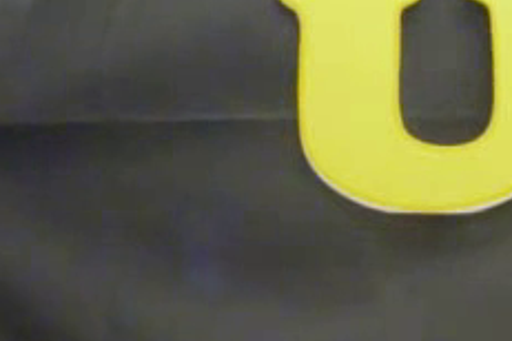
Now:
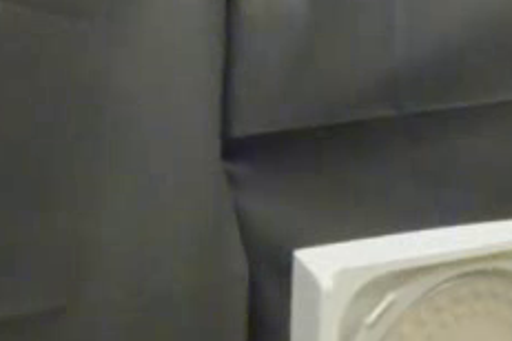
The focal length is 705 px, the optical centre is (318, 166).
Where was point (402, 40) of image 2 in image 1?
[116, 42]
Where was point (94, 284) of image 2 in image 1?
out of view
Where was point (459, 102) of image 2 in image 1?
[161, 116]
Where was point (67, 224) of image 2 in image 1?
out of view
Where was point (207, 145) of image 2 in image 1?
out of view
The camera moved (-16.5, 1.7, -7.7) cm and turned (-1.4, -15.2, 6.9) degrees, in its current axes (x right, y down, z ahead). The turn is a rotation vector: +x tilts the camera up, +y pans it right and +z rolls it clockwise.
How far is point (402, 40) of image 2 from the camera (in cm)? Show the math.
Same point in image 1: (116, 42)
Lens distortion: too large to triangulate
Depth ≈ 99.7 cm
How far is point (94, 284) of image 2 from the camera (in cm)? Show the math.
Same point in image 1: out of view, so can't triangulate
Depth ≈ 84.3 cm
